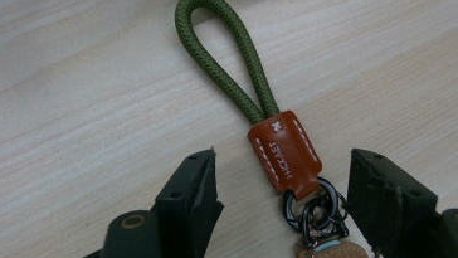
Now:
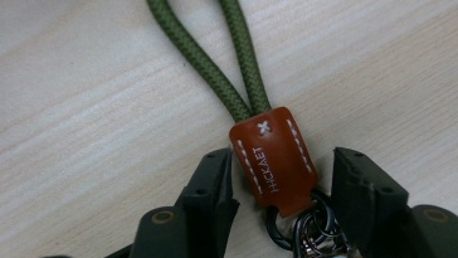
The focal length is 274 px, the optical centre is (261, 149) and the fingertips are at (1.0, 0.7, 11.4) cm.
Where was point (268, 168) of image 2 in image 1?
[282, 158]
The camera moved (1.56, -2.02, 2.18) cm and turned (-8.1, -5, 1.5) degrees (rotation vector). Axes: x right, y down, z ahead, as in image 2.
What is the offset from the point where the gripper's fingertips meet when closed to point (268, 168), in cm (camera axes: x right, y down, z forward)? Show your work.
Same point in image 1: (282, 158)
Lens distortion: small
Corrected for the turn = (282, 158) rotated by (8.1, 5, -1.5) degrees = (306, 118)
Disparity in y = 118 − 168 = -50 px
Pixels from centre = 118 − 149 = -31 px
Depth = (focal length × move down − pixels from centre × move ahead) / disparity = (274 × (-2.02) − (-31) × 2.18) / (-50) = (-553.48 − (-67.58)) / (-50) = -485.9 / (-50) = 9.7 cm
Right of the camera = (x − centre x) × depth / focal length = (268 − 261) × 9.7 / 274 = 0.2 cm
Down from the camera = (y − centre y) × depth / focal length = (168 − 149) × 9.7 / 274 = 0.7 cm
From the fingertips = (right, down, depth) − fingertips = (0.2, 0.7, 9.7) − (1.0, 0.7, 11.4) = (-0.8, 0.0, -1.7) cm
If I closed now, would that point be between the fingertips? yes
